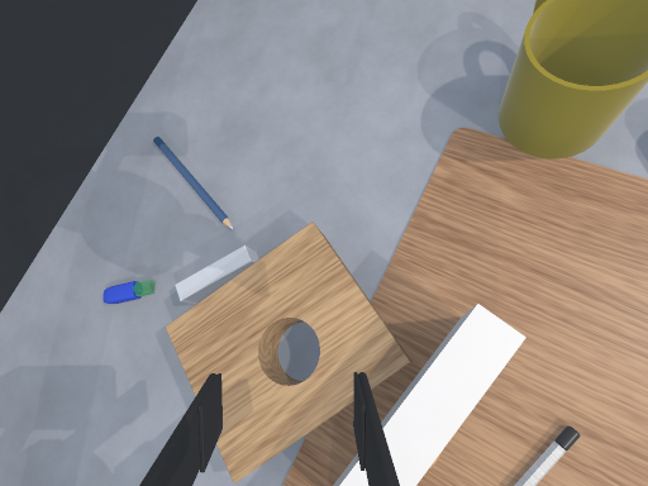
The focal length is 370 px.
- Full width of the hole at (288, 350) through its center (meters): 0.044m
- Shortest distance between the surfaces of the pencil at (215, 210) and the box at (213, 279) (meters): 0.028m
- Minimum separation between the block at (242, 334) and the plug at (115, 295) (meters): 0.052m
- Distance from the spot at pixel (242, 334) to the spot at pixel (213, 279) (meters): 0.059m
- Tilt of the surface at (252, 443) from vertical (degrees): 90 deg
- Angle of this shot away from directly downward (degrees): 21 deg
